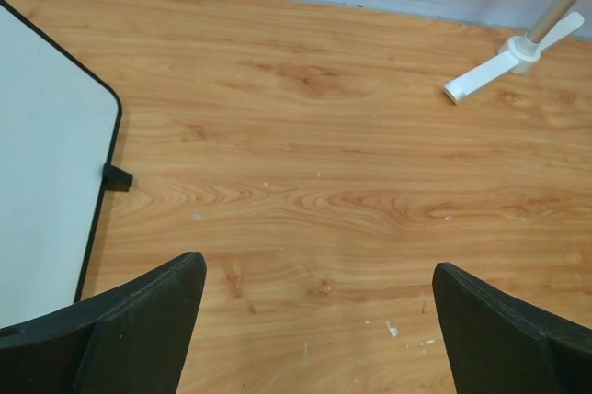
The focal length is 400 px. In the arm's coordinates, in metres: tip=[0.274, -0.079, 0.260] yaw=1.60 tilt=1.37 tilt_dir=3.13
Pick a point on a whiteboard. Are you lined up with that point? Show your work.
Whiteboard: at (5, 157)
Spot straight below the gripper: (259, 359)
Offset right in the image ≈ -0.207 m
Offset up in the image ≈ 0.114 m
Image right, in the arm's axes = (cos(yaw), sin(yaw)) = (cos(1.60), sin(1.60)) = (-0.029, 1.000)
Image up, in the arm's axes = (-sin(yaw), cos(yaw)) = (-1.000, -0.029)
Move = offset right × image right + offset up × image up = -0.207 × (-0.029, 1.000) + 0.114 × (-1.000, -0.029) = (-0.108, -0.210) m
Target = tip + move = (0.274, -0.079) + (-0.108, -0.210) = (0.166, -0.289) m
Distance to move = √((-0.108)² + (-0.210)²) = 0.236 m
Lined up (within 0.02 m)? 0.236 ≥ 0.02, so no
